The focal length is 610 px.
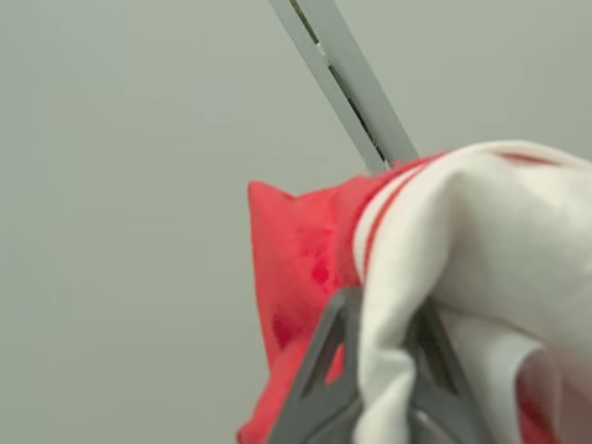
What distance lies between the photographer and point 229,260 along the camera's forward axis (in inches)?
23.37

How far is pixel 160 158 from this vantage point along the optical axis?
57.0cm

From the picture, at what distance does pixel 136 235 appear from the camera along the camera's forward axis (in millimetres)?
547

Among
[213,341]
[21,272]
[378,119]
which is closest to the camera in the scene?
[21,272]

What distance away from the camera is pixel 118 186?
0.54m

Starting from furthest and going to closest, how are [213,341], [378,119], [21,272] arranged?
[378,119] → [213,341] → [21,272]

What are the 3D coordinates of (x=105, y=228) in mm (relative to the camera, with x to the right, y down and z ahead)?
(-160, 6, 531)

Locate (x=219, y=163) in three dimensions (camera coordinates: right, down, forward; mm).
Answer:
(-72, -57, 604)

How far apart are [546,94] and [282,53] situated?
492 millimetres

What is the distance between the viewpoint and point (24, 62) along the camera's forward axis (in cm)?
51.2

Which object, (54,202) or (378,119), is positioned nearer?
(54,202)

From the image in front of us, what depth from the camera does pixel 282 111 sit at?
660 mm

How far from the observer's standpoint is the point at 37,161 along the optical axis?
508 mm

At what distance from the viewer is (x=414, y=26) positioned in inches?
31.36

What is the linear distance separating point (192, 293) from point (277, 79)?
251 millimetres

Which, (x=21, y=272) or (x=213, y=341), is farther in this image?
(x=213, y=341)

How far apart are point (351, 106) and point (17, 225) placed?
15.45 inches

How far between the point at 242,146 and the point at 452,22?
0.40 m

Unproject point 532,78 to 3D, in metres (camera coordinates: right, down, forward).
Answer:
(0.370, -0.226, 0.920)

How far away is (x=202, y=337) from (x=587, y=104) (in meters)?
0.79

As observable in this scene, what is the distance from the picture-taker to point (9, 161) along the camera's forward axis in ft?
1.62

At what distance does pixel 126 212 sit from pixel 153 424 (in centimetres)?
18.8

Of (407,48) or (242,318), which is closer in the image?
(242,318)
